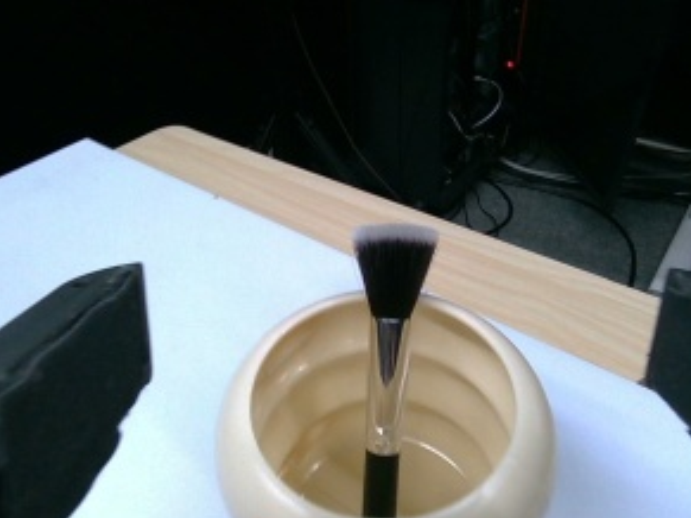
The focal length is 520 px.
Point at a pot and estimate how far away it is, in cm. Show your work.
Position in the image: (525, 433)
Endpoints: (224, 409), (549, 409)
Apparent span = 549 - 224 = 325 px
Actual span: about 9.5 cm
Depth = focal length * actual span / apparent span = 520 * 9.5 / 325 = 15.2 cm
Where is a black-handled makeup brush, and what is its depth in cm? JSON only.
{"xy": [392, 269], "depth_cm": 16.7}
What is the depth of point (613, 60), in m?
1.21
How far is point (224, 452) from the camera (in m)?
0.15
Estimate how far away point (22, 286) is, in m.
0.35
